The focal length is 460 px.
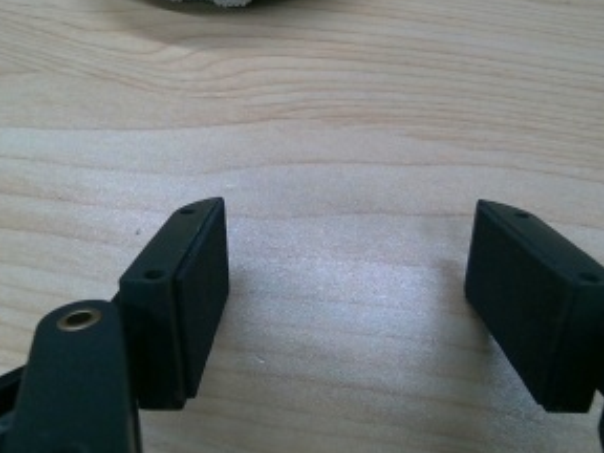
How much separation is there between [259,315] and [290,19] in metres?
0.10

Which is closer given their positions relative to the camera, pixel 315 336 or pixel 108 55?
pixel 315 336

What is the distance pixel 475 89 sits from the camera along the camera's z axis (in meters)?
0.14

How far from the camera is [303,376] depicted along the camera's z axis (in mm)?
98

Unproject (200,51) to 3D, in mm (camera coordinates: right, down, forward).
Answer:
(-32, -56, 145)

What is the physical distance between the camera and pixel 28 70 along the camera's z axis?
0.14m

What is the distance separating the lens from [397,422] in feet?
0.31

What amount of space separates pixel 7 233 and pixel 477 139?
12.7 centimetres

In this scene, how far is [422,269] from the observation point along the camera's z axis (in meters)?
0.11

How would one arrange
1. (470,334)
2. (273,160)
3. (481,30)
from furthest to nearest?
(481,30)
(273,160)
(470,334)

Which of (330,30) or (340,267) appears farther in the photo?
(330,30)

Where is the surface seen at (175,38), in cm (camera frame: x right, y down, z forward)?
(-4.1, -6.1, 14.8)

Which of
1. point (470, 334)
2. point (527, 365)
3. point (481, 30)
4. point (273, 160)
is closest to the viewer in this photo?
point (527, 365)

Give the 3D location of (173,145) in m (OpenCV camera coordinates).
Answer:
(-0.036, -0.023, 0.128)

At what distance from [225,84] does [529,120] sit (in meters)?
0.09

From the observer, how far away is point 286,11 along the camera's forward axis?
0.15 m

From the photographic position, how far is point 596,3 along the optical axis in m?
0.16

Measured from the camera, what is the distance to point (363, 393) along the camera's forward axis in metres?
0.10

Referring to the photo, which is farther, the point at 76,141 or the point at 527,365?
the point at 76,141

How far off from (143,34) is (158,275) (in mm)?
112

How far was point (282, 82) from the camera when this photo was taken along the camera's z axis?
0.454 ft

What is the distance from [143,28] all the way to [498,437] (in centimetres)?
15.4

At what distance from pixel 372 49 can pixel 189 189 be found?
2.94 inches
